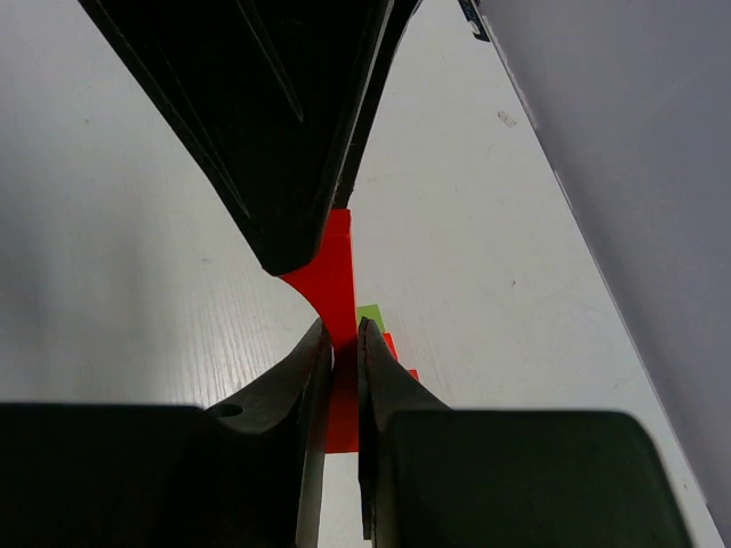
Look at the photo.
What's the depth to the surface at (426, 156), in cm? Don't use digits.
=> Fifty-two centimetres
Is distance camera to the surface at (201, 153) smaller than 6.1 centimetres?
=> No
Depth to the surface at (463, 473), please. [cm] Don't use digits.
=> Three centimetres
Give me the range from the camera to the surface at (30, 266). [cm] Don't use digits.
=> Twenty-nine centimetres
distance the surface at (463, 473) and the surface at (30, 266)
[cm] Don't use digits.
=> Thirty-four centimetres
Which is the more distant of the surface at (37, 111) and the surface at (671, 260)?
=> The surface at (671, 260)
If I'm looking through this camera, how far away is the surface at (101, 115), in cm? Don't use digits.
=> Thirty-five centimetres
